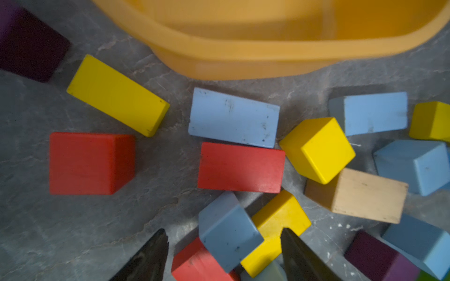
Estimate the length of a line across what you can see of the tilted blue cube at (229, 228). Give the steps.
Physical size ~ 3.1 cm
Endpoints: (206, 248), (247, 214)
Apparent size = sqrt((247 - 206)**2 + (248 - 214)**2) = 53 px
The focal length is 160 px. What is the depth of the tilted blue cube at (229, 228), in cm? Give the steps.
Depth = focal length * physical size / apparent size = 160 * 3.1 / 53 = 9.4 cm
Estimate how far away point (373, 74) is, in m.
0.14
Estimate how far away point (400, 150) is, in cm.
12.9
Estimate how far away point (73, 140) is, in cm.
7.7
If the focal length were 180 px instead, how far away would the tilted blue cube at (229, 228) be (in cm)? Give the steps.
Depth = focal length * physical size / apparent size = 180 * 3.1 / 53 = 10.5 cm
